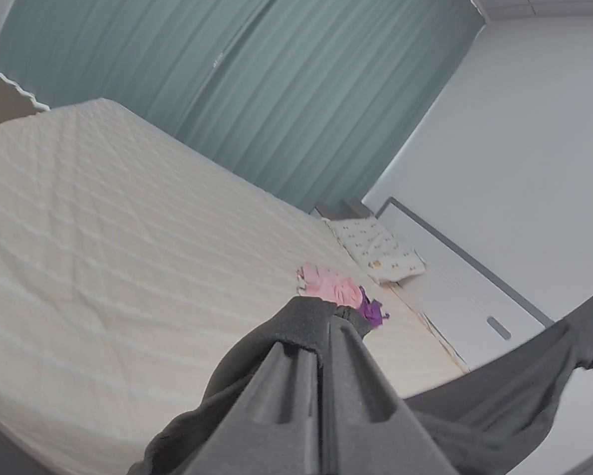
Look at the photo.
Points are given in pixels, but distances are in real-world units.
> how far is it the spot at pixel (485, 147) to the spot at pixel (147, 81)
It's about 234.1 cm.
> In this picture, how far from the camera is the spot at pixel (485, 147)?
Approximately 139.6 cm.
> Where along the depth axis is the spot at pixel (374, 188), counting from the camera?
It's roughly 223.3 cm from the lens.
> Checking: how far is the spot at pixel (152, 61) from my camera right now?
It's 133.9 cm away.
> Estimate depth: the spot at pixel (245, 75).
Its depth is about 153.6 cm.
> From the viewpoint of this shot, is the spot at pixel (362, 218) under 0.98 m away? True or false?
False
